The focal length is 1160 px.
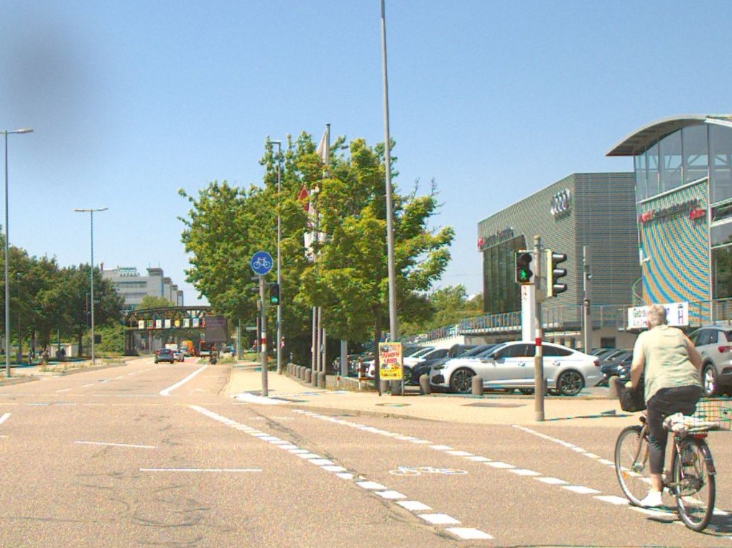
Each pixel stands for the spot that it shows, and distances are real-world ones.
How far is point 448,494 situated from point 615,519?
72.2 inches

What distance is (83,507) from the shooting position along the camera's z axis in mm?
10051

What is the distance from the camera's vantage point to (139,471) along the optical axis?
12.7m

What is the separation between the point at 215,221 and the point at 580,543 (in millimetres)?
56213

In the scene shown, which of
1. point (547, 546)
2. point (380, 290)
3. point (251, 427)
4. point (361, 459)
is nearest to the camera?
point (547, 546)

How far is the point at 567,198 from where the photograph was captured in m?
77.2

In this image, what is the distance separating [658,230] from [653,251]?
1.18 metres

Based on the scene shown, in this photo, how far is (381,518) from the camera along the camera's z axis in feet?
31.5

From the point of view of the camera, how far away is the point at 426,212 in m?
32.2

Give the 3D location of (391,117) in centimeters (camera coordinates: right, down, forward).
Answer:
(63, -370, 2930)

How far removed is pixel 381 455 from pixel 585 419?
7.90 m

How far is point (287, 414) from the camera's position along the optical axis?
22743 millimetres

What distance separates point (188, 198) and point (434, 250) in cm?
3553

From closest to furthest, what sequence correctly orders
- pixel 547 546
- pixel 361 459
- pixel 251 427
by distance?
pixel 547 546 < pixel 361 459 < pixel 251 427

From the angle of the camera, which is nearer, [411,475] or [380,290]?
[411,475]

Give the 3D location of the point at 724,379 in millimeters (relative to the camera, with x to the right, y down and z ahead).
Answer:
(2846, 805, 9565)

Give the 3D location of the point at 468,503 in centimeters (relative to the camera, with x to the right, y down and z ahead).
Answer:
(92, 199, 1060)

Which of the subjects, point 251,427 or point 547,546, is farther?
point 251,427

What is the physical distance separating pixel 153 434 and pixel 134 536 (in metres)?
9.33

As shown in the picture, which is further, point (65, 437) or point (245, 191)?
point (245, 191)

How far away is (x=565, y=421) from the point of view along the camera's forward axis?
69.6 ft

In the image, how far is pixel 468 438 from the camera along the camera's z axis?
16983mm

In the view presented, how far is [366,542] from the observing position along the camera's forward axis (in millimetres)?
8493
